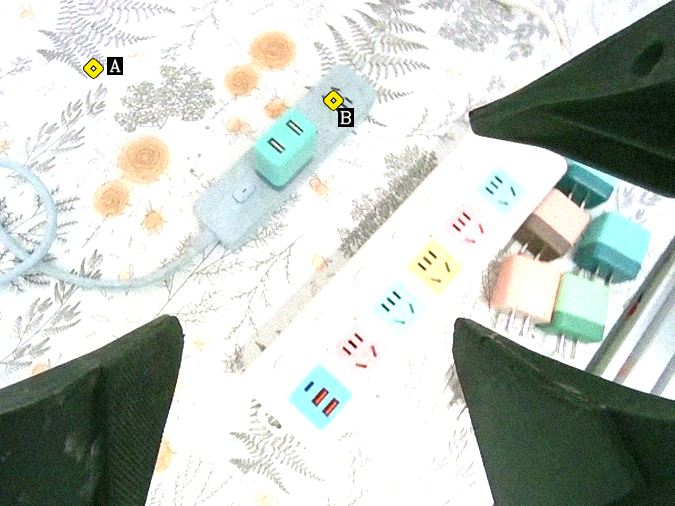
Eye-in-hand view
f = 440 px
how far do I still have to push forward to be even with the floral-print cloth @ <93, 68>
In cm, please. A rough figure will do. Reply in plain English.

28 cm.

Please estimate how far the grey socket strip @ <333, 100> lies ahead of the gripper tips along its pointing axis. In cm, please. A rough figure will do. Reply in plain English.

Around 25 cm forward.

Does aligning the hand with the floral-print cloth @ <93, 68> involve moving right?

No

